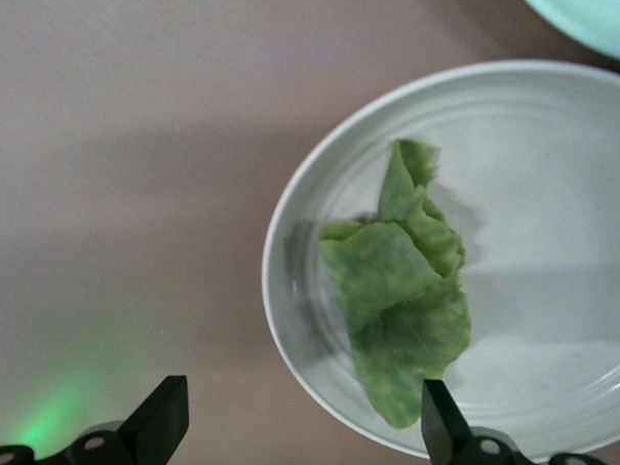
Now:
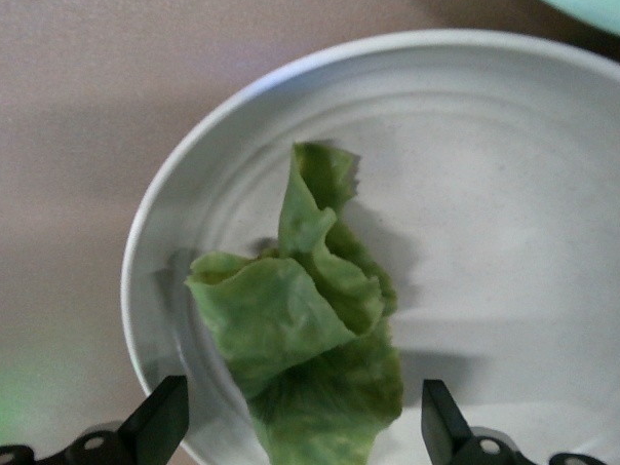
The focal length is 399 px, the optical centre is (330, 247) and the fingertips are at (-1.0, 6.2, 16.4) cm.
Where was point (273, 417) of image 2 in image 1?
[370, 349]
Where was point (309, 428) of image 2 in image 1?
[396, 359]
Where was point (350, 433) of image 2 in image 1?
[426, 365]
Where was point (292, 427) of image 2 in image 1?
[384, 358]
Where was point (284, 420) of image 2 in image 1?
[379, 351]
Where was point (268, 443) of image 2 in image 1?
[366, 371]
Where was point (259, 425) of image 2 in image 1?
[359, 356]
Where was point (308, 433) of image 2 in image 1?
[395, 363]
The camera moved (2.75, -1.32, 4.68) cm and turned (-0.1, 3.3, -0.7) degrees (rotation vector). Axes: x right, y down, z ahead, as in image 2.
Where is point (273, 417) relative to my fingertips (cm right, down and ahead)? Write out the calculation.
Match in image 1: (370, 349)
Lens distortion: small
Without the rotation = (370, 349) rotated by (0.1, -3.3, 0.7) degrees = (346, 348)
Disparity in x = 346 − 273 = 73 px
Pixels from centre = 346 − 330 = 16 px
Depth = (focal length × move right − pixels from centre × move ahead) ÷ disparity = (399 × 2.75 − 16 × 4.68) ÷ 73 = (1097.25 − 74.88) ÷ 73 = 1022.37 ÷ 73 = 14.0 cm
Right of the camera = (x − centre x) × depth ÷ focal length = (273 − 330) × 14.0 ÷ 399 = -2.0 cm
Down from the camera = (y − centre y) × depth ÷ focal length = (417 − 247) × 14.0 ÷ 399 = 6.0 cm
Offset = (right, down, depth) − fingertips = (-2.0, 6.0, 14.0) − (-1.0, 6.2, 16.4) = (-1.0, -0.2, -2.4) cm
Is that point where the fingertips would close? yes
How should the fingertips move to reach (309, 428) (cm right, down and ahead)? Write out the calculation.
Match in image 1: (396, 359)
Lens distortion: small
Without the rotation = (396, 359) rotated by (0.1, -3.3, 0.7) degrees = (371, 358)
Disparity in y = 358 − 428 = -70 px
Pixels from centre = 358 − 247 = 111 px
Depth = (focal length × move down − pixels from centre × move ahead) ÷ disparity = (399 × (-1.32) − 111 × 4.68) ÷ (-70) = (-526.68 − 519.48) ÷ (-70) = -1046.16 ÷ (-70) = 14.9 cm
Right of the camera = (x − centre x) × depth ÷ focal length = (309 − 330) × 14.9 ÷ 399 = -0.8 cm
Down from the camera = (y − centre y) × depth ÷ focal length = (428 − 247) × 14.9 ÷ 399 = 6.8 cm
Offset = (right, down, depth) − fingertips = (-0.8, 6.8, 14.9) − (-1.0, 6.2, 16.4) = (0.2, 0.6, -1.5) cm
Is that point where the fingertips would close? yes
